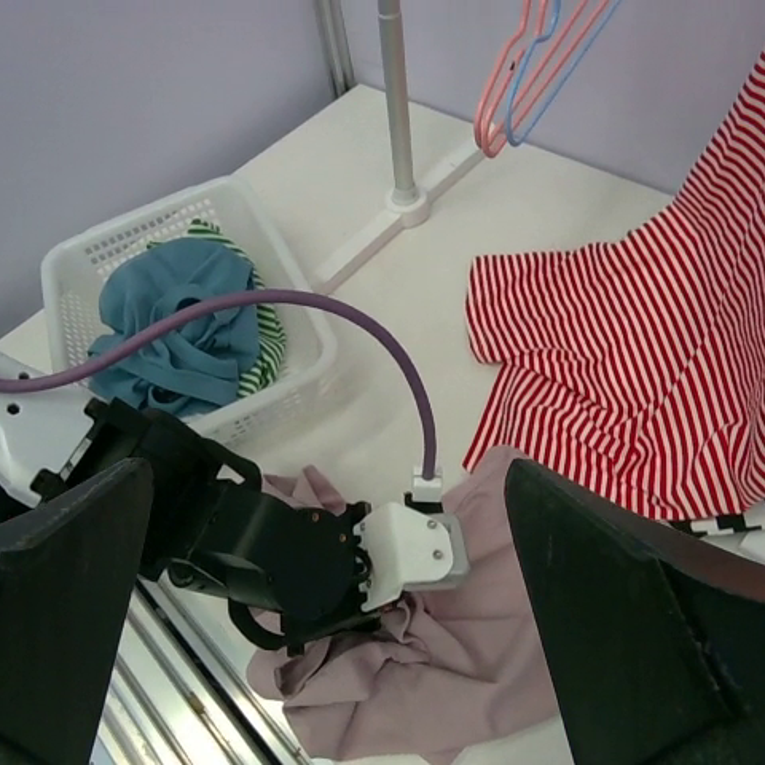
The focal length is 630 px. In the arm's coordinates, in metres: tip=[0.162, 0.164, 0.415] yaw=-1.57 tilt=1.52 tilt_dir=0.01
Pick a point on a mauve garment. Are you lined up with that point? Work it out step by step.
Mauve garment: at (450, 676)
Spot straight below the gripper: (437, 732)
Offset right in the image ≈ 0.013 m
Offset up in the image ≈ 0.037 m
Image right, in the arm's axes = (cos(yaw), sin(yaw)) = (cos(-1.57), sin(-1.57)) = (0.001, -1.000)
Image up, in the arm's axes = (-sin(yaw), cos(yaw)) = (1.000, 0.001)
Move = offset right · image right + offset up · image up = 0.013 · (0.001, -1.000) + 0.037 · (1.000, 0.001) = (0.037, -0.013) m
Target = tip + move = (0.162, 0.164) + (0.037, -0.013) = (0.199, 0.151) m
Distance to move = √(0.037² + (-0.013)²) = 0.039 m
Lined up (within 0.02 m)? 0.039 ≥ 0.02, so no
